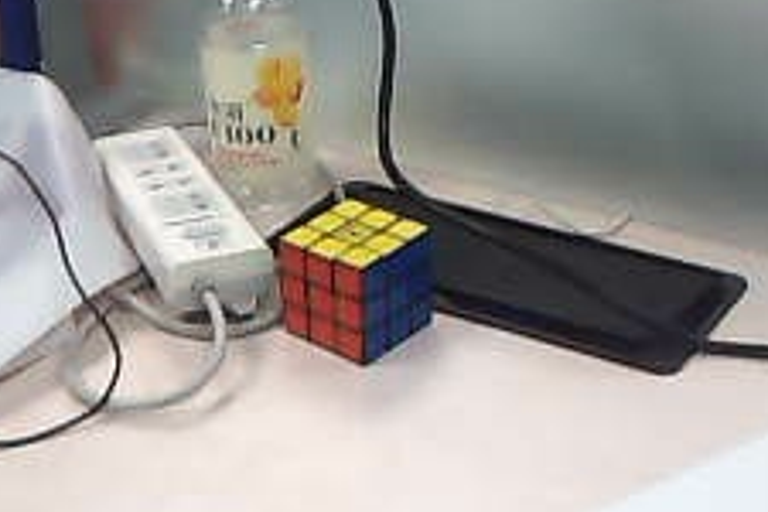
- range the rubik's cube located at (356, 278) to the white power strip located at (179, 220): 13.1 centimetres.
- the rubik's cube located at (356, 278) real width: 7.8 centimetres.
